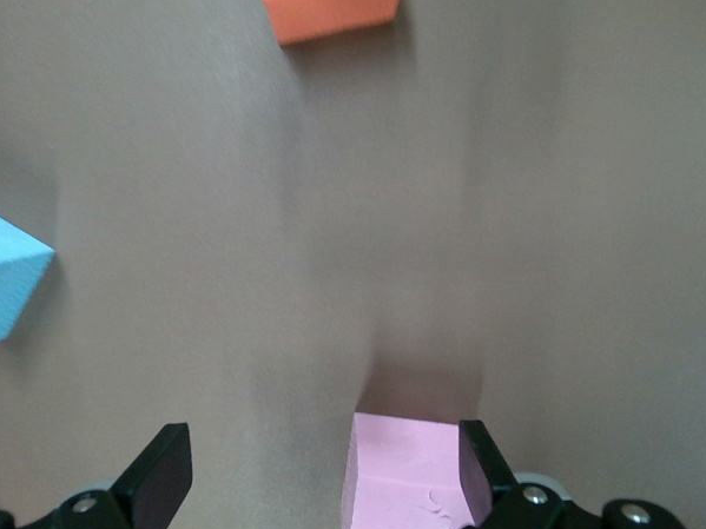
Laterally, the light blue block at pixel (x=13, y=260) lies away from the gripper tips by 6 inches left.
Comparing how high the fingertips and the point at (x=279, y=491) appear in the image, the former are higher.
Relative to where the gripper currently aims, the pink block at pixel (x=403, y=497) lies 1 inch right and 2 inches down.
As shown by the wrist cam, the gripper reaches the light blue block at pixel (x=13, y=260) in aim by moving up.
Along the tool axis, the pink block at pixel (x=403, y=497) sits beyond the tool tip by 1 inch.
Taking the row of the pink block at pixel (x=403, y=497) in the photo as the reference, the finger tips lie above it.
